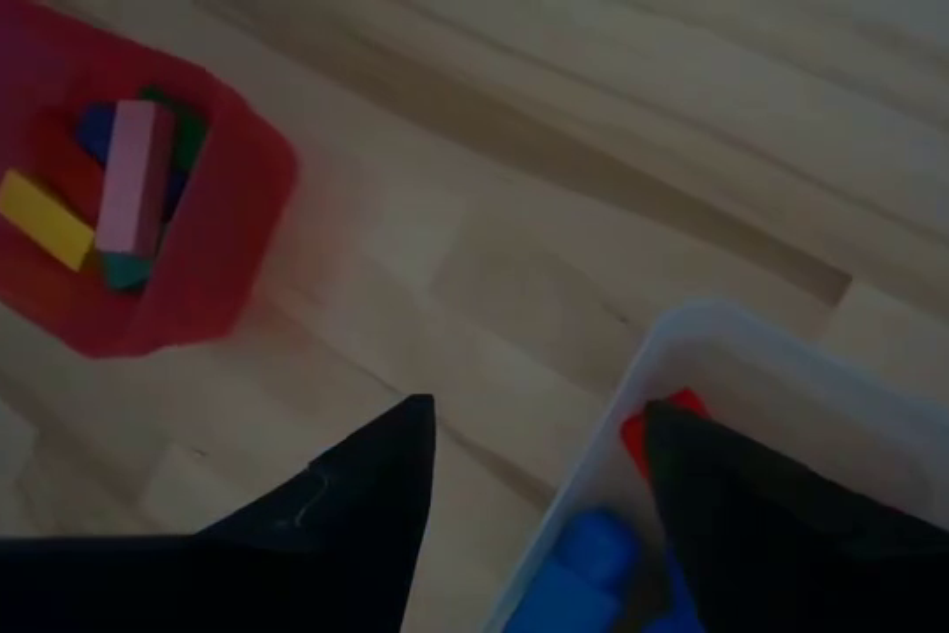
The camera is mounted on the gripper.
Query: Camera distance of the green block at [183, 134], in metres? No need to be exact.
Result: 0.29m
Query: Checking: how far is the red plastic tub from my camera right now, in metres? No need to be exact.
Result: 0.30m
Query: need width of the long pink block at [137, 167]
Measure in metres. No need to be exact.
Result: 0.03m
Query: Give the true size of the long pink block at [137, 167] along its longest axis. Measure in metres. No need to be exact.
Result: 0.07m
